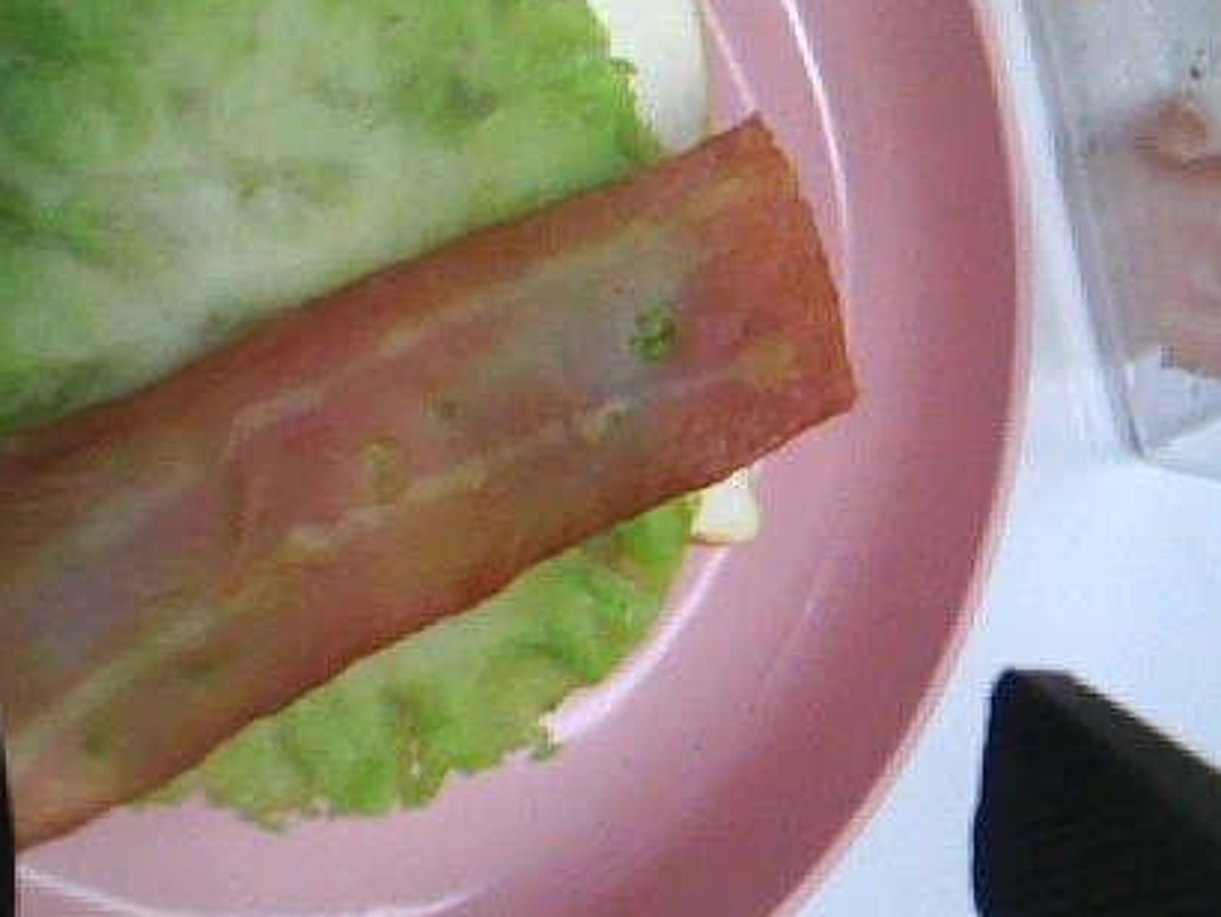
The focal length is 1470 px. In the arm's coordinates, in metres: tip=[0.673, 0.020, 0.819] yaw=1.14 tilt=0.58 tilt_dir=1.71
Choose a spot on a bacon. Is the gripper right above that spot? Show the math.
Bacon: at (177, 555)
Going straight down, the gripper lands at: (262, 655)
Gap right in the picture ≈ -0.010 m
Gap up in the picture ≈ 0.012 m
Picture right, in the arm's axes = (cos(yaw), sin(yaw)) = (cos(1.14), sin(1.14)) = (0.418, 0.909)
Picture up, in the arm's axes = (-sin(yaw), cos(yaw)) = (-0.909, 0.418)
Move = gap right · picture right + gap up · picture up = -0.010 · (0.418, 0.909) + 0.012 · (-0.909, 0.418) = (-0.015, -0.004) m
Target = tip + move = (0.673, 0.020) + (-0.015, -0.004) = (0.658, 0.016) m
Distance to move = √((-0.015)² + (-0.004)²) = 0.016 m
Lined up (within 0.02 m)? 0.016 < 0.02, so yes
